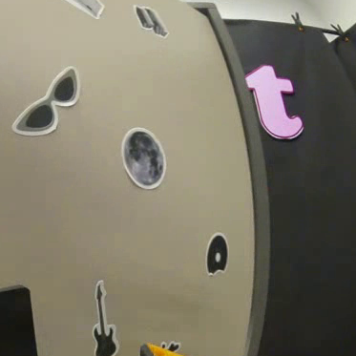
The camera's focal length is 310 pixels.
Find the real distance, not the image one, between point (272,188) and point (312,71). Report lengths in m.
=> 0.462 meters.
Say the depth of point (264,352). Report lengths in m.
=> 0.779 meters.
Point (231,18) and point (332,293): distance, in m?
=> 1.066 meters.
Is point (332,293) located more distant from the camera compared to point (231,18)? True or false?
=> False.
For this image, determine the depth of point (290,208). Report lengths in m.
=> 0.837 meters.
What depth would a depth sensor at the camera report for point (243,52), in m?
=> 0.905 meters.
